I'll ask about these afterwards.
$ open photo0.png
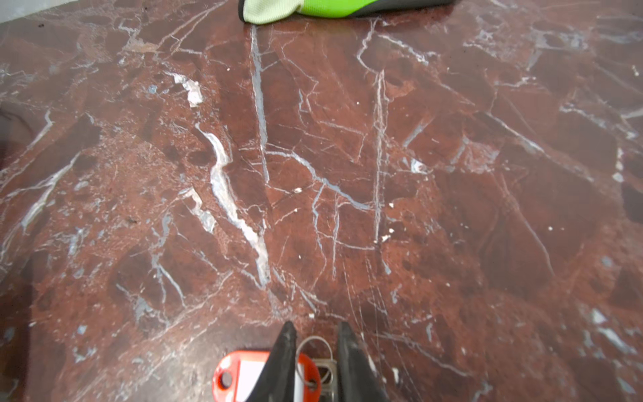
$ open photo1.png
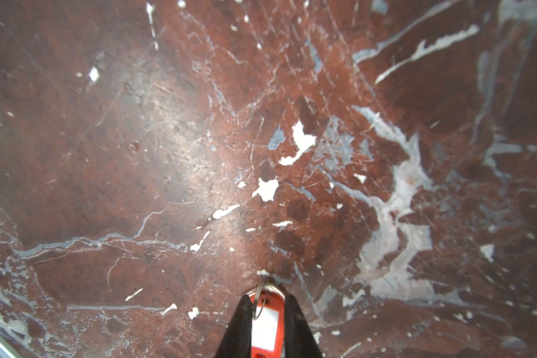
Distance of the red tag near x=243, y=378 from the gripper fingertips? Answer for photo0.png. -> 1.5 inches
